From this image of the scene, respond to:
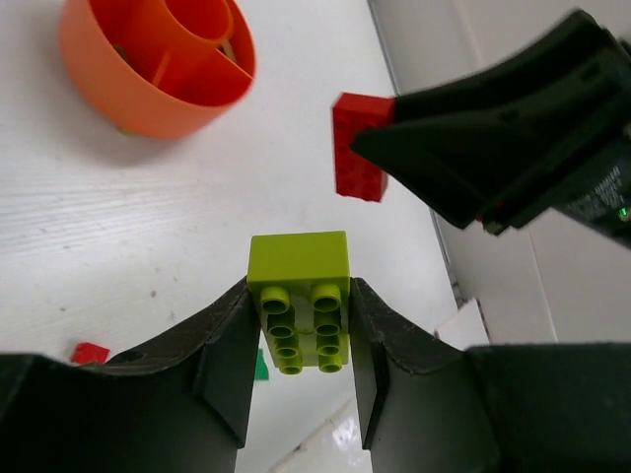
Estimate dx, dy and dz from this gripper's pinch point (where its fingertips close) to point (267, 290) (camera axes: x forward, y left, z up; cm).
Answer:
(-2.8, 1.0, 0.1)

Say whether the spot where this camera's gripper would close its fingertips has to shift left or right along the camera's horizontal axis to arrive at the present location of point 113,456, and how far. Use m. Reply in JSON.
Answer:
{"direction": "left", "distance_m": 0.020}

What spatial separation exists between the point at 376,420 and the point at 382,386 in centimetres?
1.3

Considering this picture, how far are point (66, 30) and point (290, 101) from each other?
28.9 centimetres

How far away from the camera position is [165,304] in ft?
1.154

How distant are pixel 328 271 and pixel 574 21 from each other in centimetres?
17.8

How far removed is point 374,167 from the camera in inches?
9.13

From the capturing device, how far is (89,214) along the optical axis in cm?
32.1

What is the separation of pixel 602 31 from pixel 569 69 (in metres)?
0.019

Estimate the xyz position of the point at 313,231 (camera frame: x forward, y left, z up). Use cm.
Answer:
(51.2, 0.7, 1.4)

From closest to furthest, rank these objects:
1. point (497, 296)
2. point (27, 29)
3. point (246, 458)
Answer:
point (27, 29)
point (246, 458)
point (497, 296)

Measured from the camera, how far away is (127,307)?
327 millimetres

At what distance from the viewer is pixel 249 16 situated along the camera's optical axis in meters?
0.510

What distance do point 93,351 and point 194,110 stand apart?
203 millimetres

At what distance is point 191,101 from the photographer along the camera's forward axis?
38.4 cm

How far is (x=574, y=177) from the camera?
7.07 inches

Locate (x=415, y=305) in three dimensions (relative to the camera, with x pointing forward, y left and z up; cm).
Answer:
(65.3, -16.5, -10.8)

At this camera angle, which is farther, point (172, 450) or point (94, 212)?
point (94, 212)

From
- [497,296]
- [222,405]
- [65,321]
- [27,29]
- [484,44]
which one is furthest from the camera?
[497,296]

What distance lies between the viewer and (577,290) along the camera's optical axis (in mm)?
701

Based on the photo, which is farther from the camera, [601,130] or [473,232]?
[473,232]

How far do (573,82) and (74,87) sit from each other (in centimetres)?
37.0

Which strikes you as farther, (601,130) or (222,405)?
(601,130)

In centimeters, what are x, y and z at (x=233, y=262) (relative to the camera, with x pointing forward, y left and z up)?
(41.3, 9.1, -2.2)

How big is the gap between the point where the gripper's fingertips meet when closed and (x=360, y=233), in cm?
44.2

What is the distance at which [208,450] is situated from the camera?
78mm

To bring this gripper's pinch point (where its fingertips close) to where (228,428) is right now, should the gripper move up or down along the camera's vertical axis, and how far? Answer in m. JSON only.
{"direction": "down", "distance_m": 0.028}
